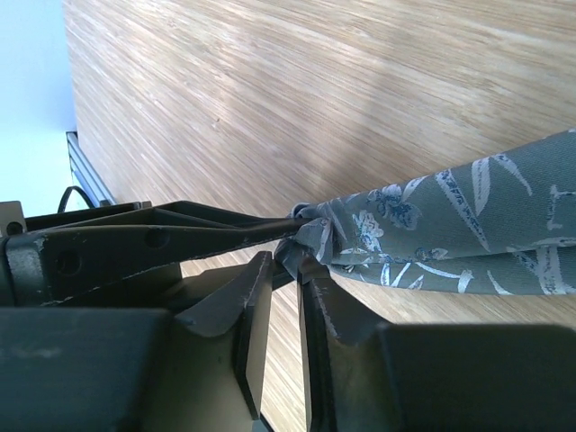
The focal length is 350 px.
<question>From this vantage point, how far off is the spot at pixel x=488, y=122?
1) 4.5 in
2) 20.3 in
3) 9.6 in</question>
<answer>1)</answer>
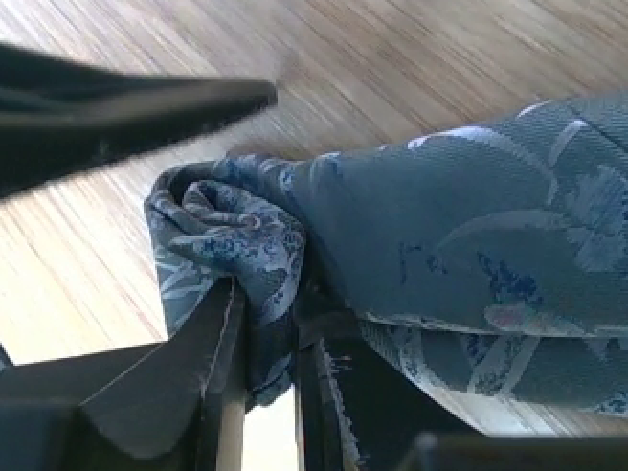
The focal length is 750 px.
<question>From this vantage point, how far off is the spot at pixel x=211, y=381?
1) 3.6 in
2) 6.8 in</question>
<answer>1)</answer>
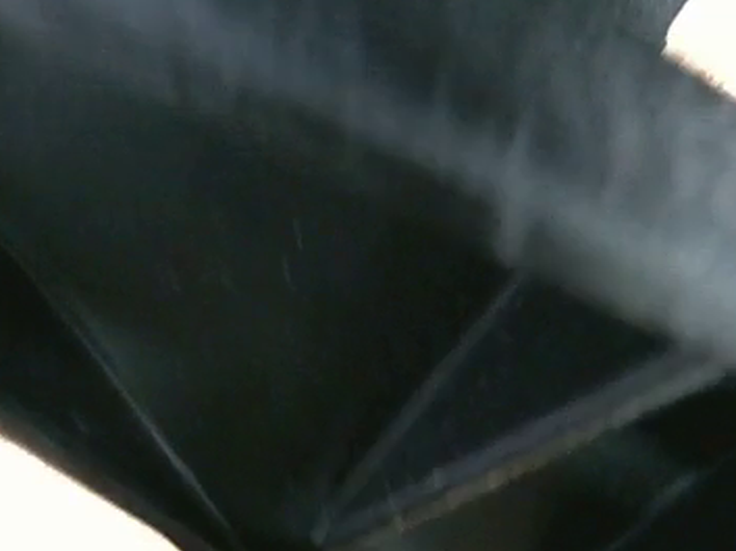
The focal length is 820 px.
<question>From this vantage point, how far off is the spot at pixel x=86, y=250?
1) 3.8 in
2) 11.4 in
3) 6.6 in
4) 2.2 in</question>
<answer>4)</answer>
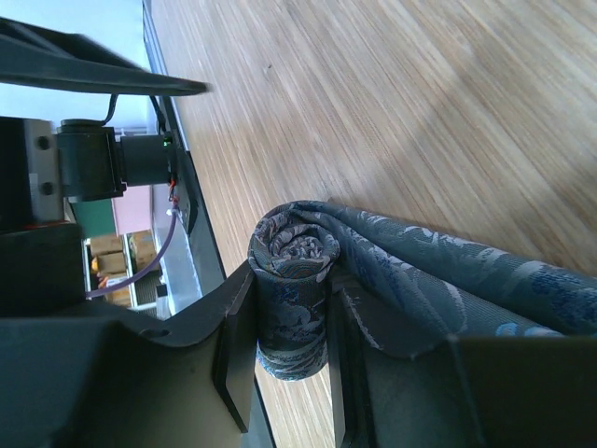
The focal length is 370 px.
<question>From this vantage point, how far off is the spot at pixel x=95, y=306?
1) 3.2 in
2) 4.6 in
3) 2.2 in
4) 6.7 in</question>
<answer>4)</answer>
